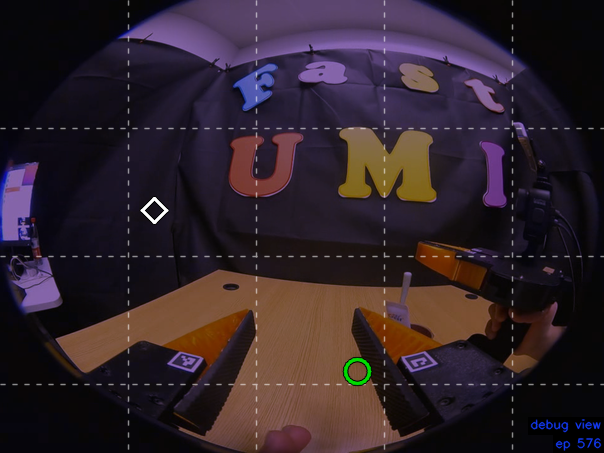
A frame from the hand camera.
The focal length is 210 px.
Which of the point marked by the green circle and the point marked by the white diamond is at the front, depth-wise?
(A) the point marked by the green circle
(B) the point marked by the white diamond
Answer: A
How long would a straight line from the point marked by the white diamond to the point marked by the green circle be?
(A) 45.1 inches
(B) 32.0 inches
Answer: B
